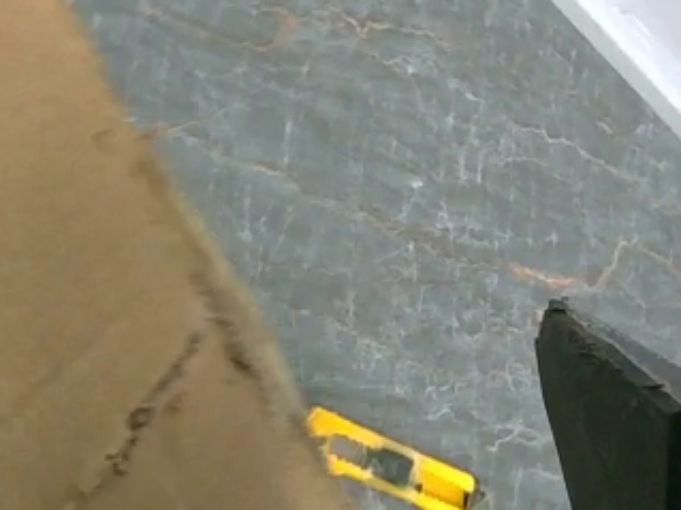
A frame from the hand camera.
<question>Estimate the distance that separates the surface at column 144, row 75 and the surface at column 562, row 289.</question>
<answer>27.5 centimetres</answer>
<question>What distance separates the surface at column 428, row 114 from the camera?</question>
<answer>43.2 centimetres</answer>
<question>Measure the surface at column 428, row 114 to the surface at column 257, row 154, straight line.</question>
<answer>10.9 centimetres</answer>
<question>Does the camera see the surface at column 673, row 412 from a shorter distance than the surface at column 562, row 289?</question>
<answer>yes</answer>
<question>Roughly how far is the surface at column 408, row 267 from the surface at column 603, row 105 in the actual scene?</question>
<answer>20.0 centimetres</answer>
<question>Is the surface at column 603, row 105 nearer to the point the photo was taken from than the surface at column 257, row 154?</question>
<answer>no</answer>
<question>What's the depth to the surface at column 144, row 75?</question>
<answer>33.5 centimetres</answer>
